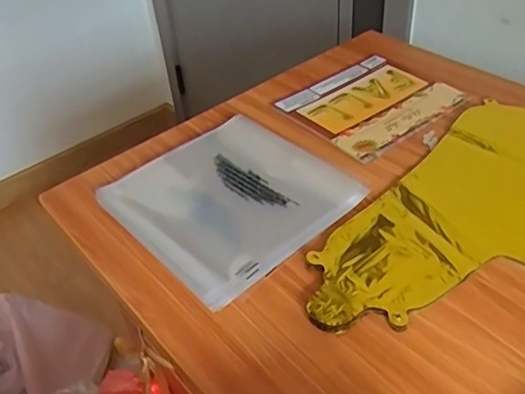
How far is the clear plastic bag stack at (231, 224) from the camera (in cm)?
56.9
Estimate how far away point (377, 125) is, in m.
0.68
